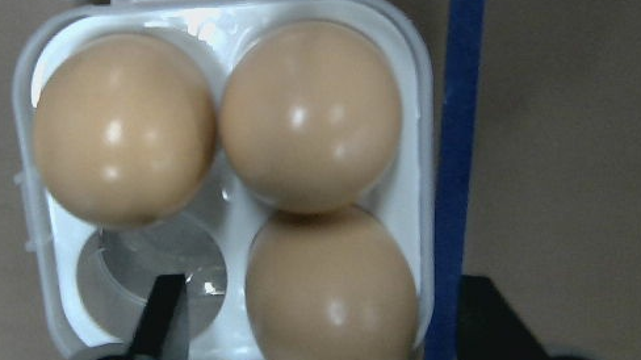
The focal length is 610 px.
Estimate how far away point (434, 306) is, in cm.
19.5
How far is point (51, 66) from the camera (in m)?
0.148
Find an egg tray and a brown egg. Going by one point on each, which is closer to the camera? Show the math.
Egg tray: at (92, 310), depth ≈ 16.7 cm
Brown egg: at (331, 300), depth ≈ 13.4 cm
Depths: 13.4 < 16.7
Answer: brown egg
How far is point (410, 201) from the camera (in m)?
0.155
